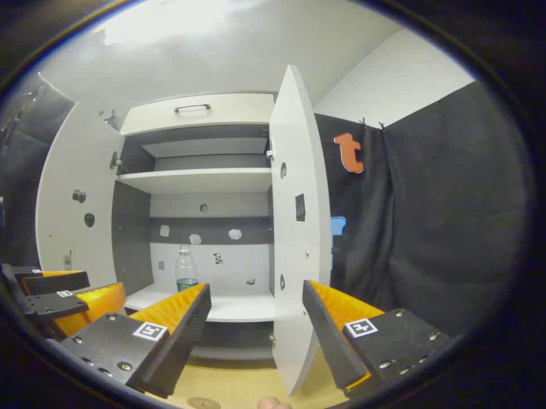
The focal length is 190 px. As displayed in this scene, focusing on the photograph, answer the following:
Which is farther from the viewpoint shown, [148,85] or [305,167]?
[148,85]

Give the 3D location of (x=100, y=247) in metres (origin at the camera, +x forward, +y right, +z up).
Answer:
(0.297, -0.442, -0.127)

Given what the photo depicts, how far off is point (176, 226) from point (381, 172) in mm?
1118

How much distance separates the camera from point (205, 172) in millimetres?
418

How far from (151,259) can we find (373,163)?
4.142 feet

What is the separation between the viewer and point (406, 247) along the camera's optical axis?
796mm

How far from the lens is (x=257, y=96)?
0.48 metres

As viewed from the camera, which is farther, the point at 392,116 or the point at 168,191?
the point at 392,116

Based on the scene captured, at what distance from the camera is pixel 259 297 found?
592 mm

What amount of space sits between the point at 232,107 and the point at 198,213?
0.45 meters

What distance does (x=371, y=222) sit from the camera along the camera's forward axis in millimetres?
887

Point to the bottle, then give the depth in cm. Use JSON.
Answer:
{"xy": [185, 270], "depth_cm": 41.1}

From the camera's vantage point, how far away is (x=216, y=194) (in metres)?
0.68

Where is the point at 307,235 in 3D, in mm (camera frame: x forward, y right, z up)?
(228, 46, -45)

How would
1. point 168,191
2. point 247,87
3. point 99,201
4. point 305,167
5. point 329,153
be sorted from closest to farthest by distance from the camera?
point 305,167 < point 99,201 < point 168,191 < point 329,153 < point 247,87

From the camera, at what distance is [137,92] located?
1073 mm

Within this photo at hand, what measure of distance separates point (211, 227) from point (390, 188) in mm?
1006

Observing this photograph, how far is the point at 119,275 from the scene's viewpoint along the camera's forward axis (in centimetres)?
35.7
